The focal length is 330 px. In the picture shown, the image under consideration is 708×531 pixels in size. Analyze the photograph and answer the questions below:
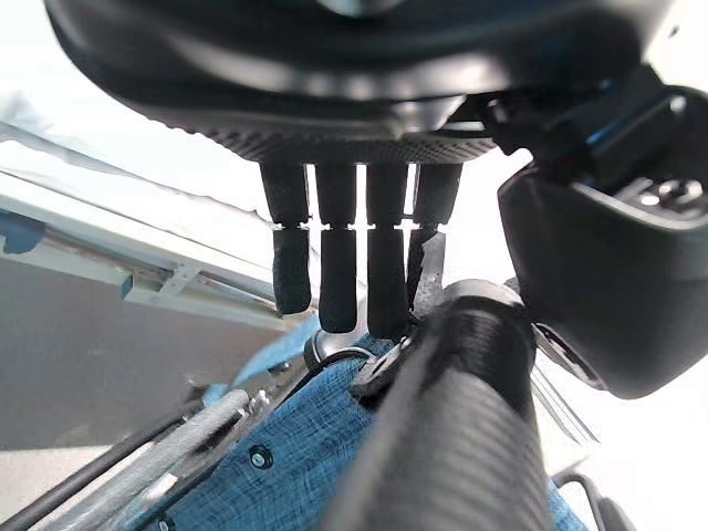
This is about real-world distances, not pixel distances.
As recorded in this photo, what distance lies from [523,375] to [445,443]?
0.103 ft

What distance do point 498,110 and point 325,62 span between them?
0.039m

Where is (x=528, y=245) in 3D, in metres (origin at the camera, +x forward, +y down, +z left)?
(0.072, -0.007, -0.034)

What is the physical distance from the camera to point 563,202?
6.3 centimetres

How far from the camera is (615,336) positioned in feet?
0.214

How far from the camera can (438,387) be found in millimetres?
72

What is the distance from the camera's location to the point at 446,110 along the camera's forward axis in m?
0.061

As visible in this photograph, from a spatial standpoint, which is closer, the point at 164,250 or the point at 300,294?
the point at 300,294

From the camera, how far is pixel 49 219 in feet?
0.951

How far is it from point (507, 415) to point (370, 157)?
66mm

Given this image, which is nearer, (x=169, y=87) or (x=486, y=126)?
(x=169, y=87)

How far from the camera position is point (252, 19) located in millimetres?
42

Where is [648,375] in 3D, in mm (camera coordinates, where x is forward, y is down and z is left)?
(64, 19, -53)

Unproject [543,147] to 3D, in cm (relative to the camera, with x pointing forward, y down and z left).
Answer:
(6.6, -2.6, -3.4)

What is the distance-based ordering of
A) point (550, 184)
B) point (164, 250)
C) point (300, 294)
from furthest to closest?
point (164, 250)
point (300, 294)
point (550, 184)

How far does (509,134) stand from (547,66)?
18mm

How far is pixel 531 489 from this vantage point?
5.9cm

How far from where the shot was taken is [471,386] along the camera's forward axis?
0.235ft

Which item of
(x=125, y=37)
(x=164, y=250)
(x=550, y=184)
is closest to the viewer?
(x=125, y=37)

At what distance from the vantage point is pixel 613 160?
0.197 feet

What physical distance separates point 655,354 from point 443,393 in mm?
39

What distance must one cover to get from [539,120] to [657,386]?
5.6 cm

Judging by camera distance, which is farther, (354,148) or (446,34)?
(354,148)
